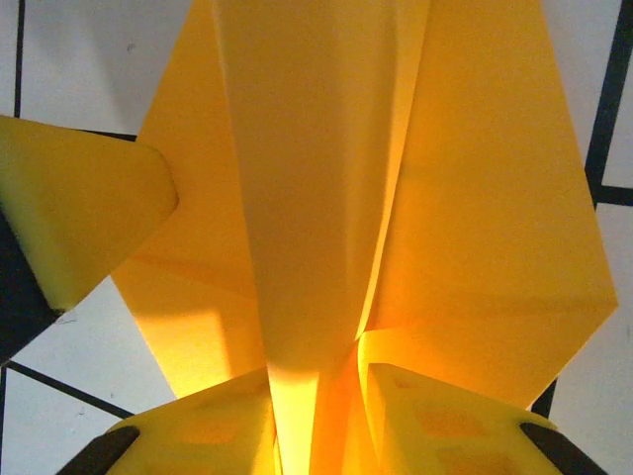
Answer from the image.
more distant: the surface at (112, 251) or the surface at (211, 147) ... the surface at (211, 147)
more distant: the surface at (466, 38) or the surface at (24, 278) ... the surface at (466, 38)
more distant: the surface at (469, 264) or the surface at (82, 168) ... the surface at (469, 264)
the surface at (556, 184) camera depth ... 9 centimeters
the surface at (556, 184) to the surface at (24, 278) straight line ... 11 centimeters
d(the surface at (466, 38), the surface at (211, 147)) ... 8 centimeters
